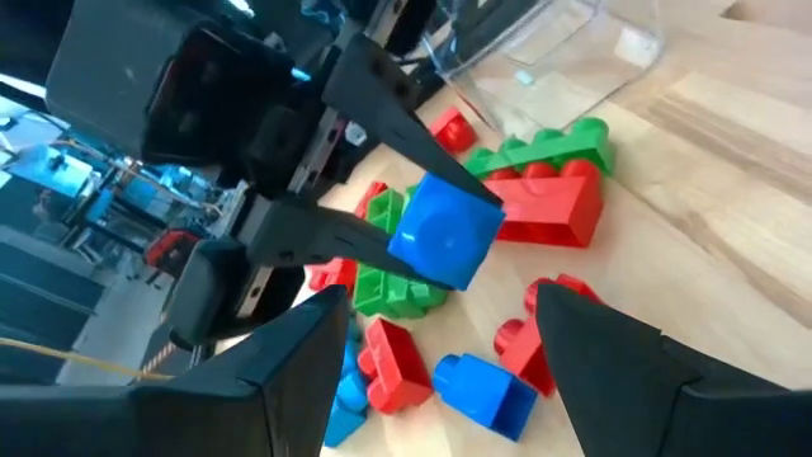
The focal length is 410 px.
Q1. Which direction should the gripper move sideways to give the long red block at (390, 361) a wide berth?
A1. Right

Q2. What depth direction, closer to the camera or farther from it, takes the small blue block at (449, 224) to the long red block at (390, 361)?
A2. Farther

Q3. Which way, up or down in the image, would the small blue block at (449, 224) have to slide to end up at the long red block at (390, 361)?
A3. Down

